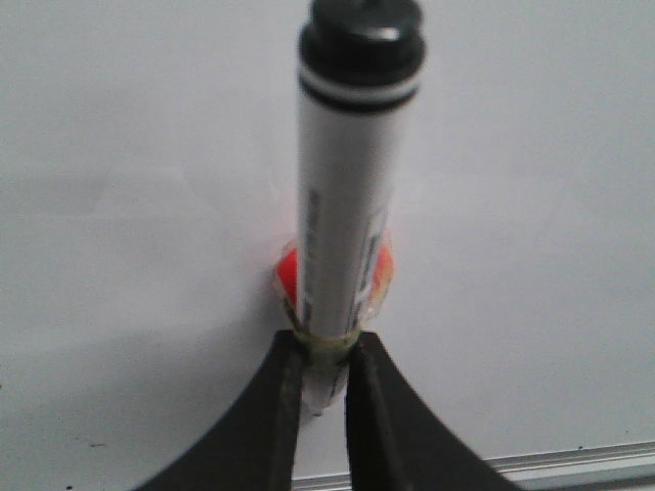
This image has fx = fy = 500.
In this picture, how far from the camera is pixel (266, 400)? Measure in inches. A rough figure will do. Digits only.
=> 3
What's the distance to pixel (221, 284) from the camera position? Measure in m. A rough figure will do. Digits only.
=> 0.13
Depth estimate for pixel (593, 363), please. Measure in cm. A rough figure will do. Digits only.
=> 17
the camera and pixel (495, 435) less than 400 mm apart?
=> Yes
